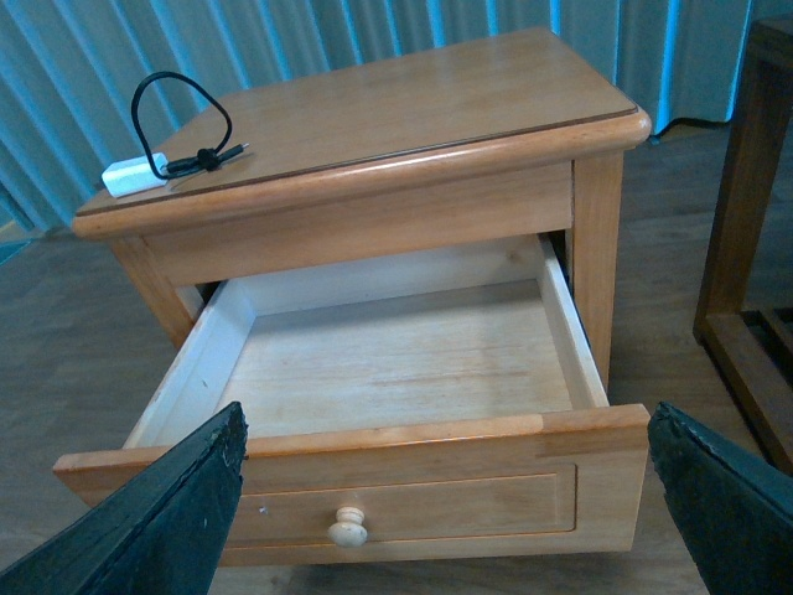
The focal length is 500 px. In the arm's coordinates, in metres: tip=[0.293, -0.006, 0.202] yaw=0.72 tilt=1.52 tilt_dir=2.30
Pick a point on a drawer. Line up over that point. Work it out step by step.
Drawer: pixel (416, 389)
Where the gripper would land: below the picture
Offset right in the picture ≈ -0.044 m
Offset up in the picture ≈ 0.266 m
Picture right, in the arm's axes = (cos(yaw), sin(yaw)) = (cos(0.72), sin(0.72)) = (0.752, 0.659)
Picture up, in the arm's axes = (-sin(yaw), cos(yaw)) = (-0.659, 0.752)
Move = offset right * picture right + offset up * picture up = -0.044 * (0.752, 0.659) + 0.266 * (-0.659, 0.752) = (-0.208, 0.171) m
Target = tip + move = (0.293, -0.006) + (-0.208, 0.171) = (0.085, 0.165) m
Distance to move = sqrt((-0.208)^2 + 0.171^2) = 0.269 m
Lined up already (within 0.02 m)? 0.269 >= 0.02, so no
